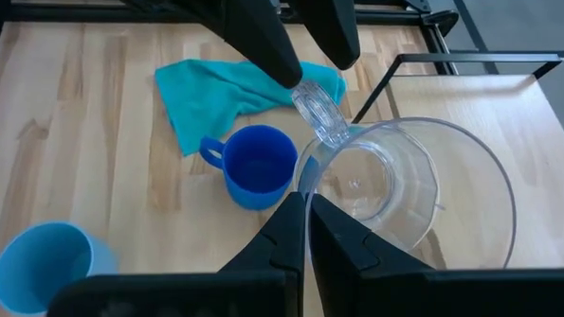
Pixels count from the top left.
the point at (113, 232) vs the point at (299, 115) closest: The point at (113, 232)
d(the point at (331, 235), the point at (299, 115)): 414 mm
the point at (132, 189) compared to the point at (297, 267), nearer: The point at (297, 267)
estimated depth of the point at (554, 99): 1752 mm
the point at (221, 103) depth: 455 mm
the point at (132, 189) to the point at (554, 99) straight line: 2255 mm
